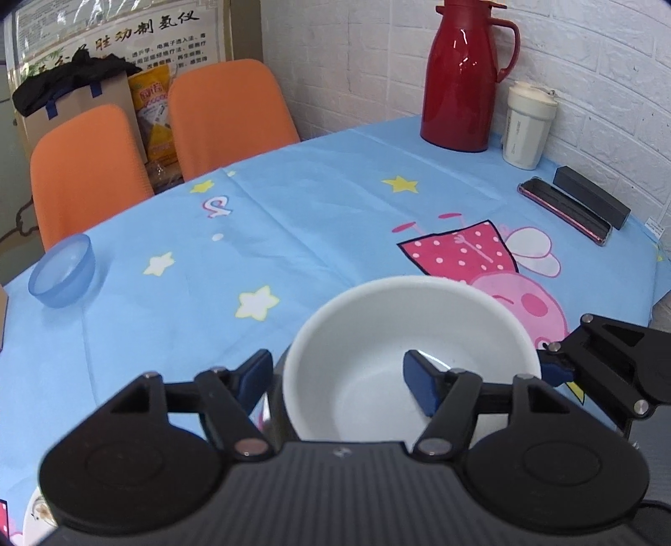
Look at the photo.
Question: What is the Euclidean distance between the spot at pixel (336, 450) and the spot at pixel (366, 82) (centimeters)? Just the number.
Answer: 88.8

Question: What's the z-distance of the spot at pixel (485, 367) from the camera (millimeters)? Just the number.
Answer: 143

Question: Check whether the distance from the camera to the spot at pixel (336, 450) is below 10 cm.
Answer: yes

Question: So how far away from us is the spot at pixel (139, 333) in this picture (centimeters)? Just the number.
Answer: 22.9

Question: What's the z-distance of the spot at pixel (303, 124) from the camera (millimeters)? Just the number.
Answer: 1077

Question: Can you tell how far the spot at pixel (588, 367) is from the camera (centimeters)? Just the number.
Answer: 10.6

